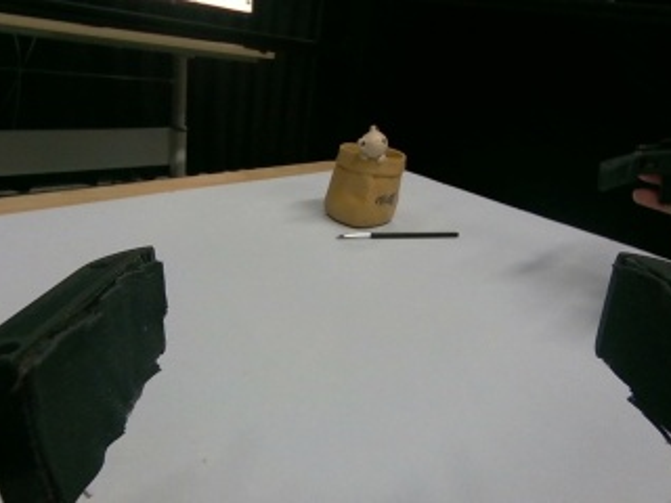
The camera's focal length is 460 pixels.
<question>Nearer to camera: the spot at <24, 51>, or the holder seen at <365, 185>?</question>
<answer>The holder seen at <365, 185></answer>
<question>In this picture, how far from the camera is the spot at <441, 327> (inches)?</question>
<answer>About 13.2 inches</answer>
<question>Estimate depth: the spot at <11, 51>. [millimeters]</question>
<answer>About 1618 millimeters</answer>
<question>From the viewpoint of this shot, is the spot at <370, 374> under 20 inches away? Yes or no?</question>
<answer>Yes</answer>
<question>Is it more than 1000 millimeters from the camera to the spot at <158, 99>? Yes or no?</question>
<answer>Yes</answer>
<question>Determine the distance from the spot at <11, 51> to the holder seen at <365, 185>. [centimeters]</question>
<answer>About 177.0 centimeters</answer>
